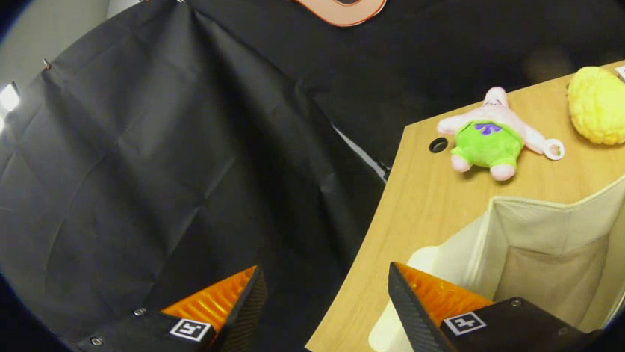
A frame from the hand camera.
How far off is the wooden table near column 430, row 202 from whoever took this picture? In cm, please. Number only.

48.0

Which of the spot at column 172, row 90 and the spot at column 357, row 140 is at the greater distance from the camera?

spot at column 357, row 140

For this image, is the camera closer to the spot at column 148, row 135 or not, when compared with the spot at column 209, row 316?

no

